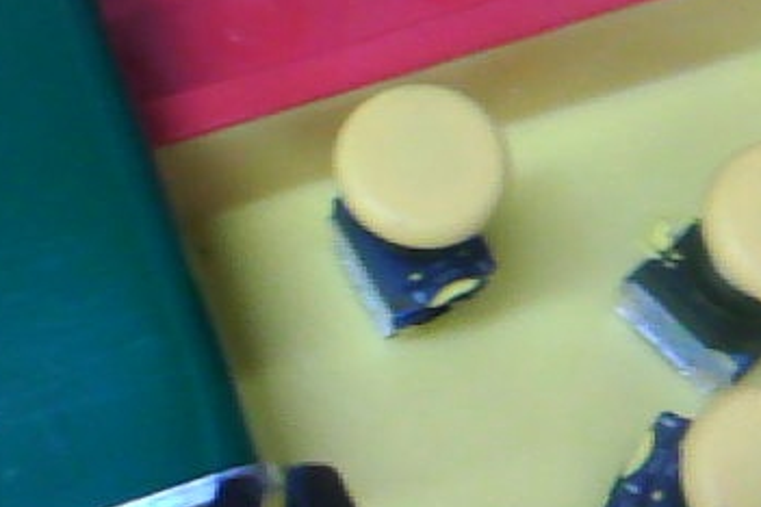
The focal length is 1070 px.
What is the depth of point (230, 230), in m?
0.307
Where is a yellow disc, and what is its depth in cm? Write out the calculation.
Location: (421, 152)
Endpoints: (334, 166), (506, 166)
Size in pixels = 506 - 334 = 172 px
Actual size ~ 3.6 cm
Depth = focal length * actual size / size in pixels = 1070 * 3.6 / 172 = 22.4 cm
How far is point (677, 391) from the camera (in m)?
0.286
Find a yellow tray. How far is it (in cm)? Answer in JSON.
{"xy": [480, 430], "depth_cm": 28.5}
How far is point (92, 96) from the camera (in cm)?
24.9
